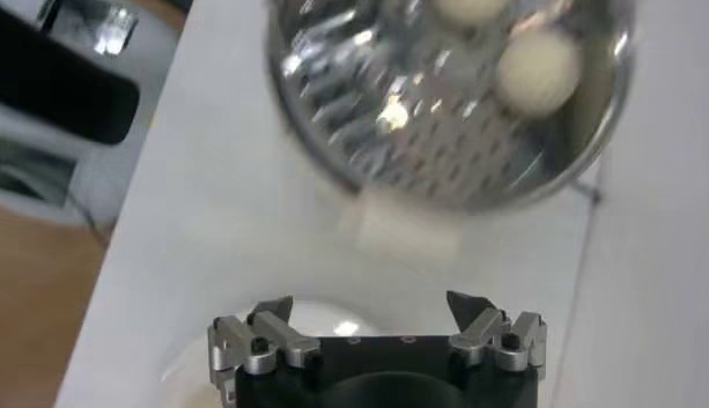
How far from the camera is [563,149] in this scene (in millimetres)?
345

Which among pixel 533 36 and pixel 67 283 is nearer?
pixel 533 36

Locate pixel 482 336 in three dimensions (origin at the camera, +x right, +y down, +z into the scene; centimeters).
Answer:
(5.5, 5.7, 16.0)

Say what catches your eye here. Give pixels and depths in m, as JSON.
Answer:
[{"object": "steamer", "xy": [445, 99], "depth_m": 0.357}]

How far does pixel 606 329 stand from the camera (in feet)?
1.714

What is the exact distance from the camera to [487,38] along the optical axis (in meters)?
0.369

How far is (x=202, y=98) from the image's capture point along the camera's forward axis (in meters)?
0.458

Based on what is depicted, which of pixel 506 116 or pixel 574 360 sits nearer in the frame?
pixel 506 116

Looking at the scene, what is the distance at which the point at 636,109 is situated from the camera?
1.806 ft

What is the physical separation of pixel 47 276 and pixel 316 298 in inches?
40.34

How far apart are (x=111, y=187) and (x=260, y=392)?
96.2cm

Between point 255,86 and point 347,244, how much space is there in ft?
0.740

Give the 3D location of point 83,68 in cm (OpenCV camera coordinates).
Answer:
(-60.2, -30.0, 84.7)

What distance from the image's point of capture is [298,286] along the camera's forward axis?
45.7 centimetres

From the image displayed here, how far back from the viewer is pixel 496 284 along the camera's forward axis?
506 millimetres

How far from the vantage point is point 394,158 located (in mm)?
342

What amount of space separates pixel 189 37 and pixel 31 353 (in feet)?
3.589

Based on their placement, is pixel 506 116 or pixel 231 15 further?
pixel 231 15
